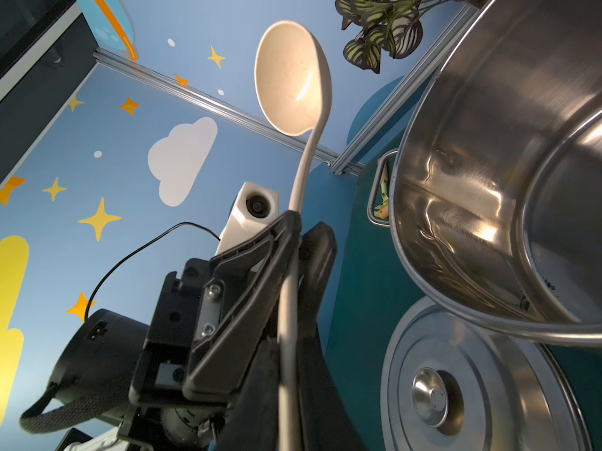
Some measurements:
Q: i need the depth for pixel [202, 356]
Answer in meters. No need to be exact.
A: ~0.12 m
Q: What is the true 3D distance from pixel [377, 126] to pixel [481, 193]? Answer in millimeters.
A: ~415 mm
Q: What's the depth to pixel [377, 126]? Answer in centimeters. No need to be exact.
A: ~67 cm
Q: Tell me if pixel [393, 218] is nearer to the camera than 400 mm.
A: yep
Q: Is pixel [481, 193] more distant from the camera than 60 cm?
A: nope
